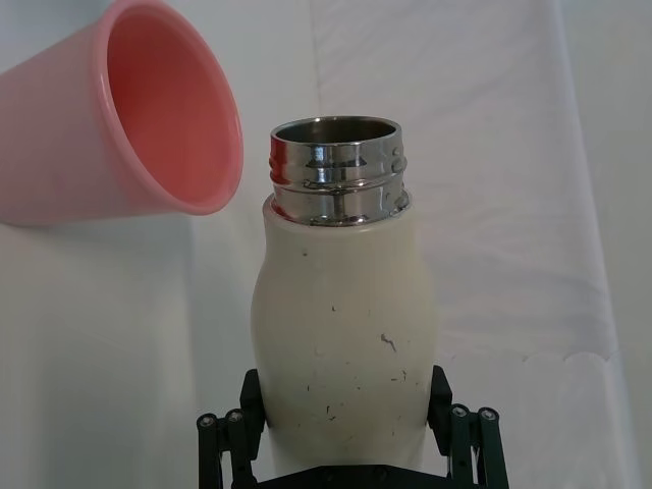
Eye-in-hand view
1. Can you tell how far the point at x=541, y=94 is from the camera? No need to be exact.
0.45 m
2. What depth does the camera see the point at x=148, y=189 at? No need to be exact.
0.11 m
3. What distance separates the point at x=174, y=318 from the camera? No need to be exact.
0.23 m
